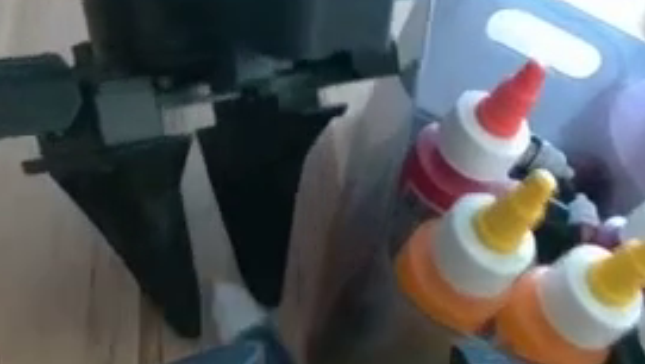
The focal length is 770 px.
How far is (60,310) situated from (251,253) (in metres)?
0.07

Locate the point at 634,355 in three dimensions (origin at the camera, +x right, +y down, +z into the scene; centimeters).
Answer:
(9.0, 5.0, 22.4)

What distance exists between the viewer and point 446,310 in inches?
8.45

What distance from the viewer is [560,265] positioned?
0.723ft

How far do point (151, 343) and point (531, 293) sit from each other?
13.0 cm

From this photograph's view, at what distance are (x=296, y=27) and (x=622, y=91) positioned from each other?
0.21 metres

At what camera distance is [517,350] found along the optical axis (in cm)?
22.2

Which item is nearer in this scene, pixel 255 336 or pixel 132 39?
pixel 132 39

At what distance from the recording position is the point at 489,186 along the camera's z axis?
0.24 m

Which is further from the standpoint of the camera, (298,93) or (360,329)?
(298,93)

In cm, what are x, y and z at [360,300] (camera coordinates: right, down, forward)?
(1.2, 3.7, 24.1)

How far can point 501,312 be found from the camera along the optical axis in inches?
8.73

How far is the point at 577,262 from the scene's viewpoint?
21.9 cm

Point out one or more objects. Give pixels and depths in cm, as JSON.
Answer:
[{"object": "grey tub", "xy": [565, 72], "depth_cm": 36.6}]

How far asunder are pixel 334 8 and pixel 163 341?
0.13 metres

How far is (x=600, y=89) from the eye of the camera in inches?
14.63

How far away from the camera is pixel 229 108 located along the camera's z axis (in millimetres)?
291

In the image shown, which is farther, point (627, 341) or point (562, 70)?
point (562, 70)
